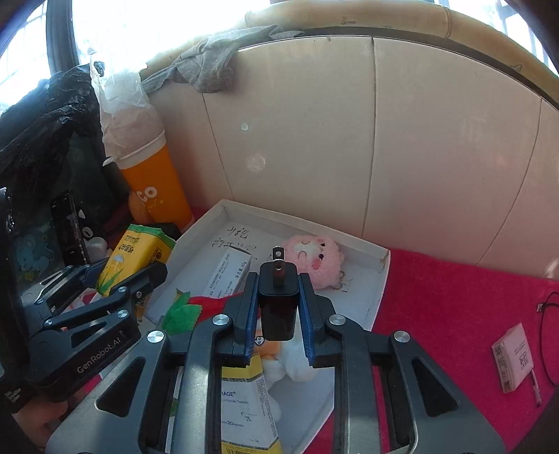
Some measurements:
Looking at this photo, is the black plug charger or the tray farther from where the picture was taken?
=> the tray
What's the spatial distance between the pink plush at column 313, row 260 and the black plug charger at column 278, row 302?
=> 130 mm
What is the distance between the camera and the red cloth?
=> 185 mm
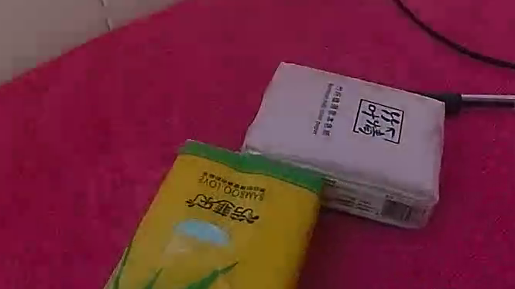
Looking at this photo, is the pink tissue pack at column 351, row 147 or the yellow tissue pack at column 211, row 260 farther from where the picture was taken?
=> the pink tissue pack
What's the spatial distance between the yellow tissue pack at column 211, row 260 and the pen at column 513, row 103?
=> 173 mm
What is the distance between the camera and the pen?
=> 204 mm
